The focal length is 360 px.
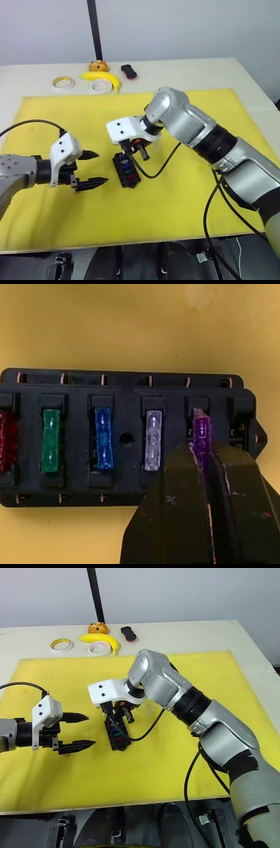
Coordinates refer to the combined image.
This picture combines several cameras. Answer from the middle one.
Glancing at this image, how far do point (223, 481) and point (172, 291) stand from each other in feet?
0.329

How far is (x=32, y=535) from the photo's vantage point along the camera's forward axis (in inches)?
5.55

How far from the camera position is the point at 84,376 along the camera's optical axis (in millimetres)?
129

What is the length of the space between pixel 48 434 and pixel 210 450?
0.173 ft

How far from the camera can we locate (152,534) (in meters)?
0.063

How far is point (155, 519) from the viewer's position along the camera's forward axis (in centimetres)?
6.6

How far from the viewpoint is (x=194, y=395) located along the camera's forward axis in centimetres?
12.2

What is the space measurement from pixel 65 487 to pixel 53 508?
0.025 meters

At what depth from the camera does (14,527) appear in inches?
5.54

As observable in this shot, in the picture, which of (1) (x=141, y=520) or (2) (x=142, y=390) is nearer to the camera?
(1) (x=141, y=520)

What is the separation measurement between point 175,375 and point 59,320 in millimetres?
52

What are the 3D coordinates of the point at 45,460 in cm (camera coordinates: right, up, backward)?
(-3.0, -1.2, -11.5)

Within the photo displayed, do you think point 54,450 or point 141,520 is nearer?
point 141,520

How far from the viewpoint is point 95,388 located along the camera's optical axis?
121mm

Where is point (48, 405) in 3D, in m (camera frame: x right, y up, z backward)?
(-0.030, 0.006, -0.120)

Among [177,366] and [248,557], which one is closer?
[248,557]

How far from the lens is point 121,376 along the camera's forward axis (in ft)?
0.422

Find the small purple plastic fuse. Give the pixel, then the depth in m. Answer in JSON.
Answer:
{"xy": [199, 432], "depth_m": 0.103}
